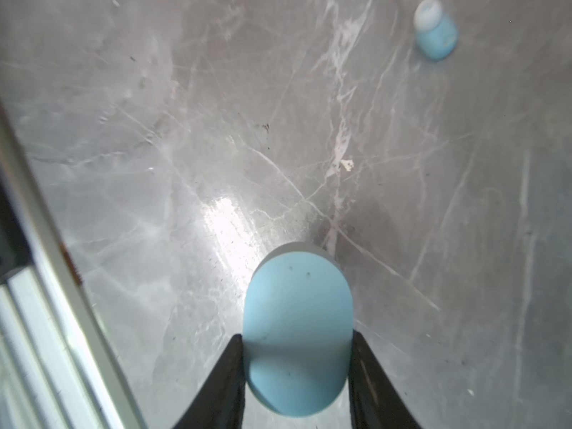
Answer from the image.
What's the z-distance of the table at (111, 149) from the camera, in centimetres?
16.8 cm
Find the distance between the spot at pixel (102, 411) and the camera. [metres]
0.185 m
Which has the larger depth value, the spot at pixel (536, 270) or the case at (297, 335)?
the spot at pixel (536, 270)
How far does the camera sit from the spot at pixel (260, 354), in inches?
3.4 in
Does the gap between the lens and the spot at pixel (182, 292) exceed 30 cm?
nope
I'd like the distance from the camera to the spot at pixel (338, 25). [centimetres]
13.3 cm
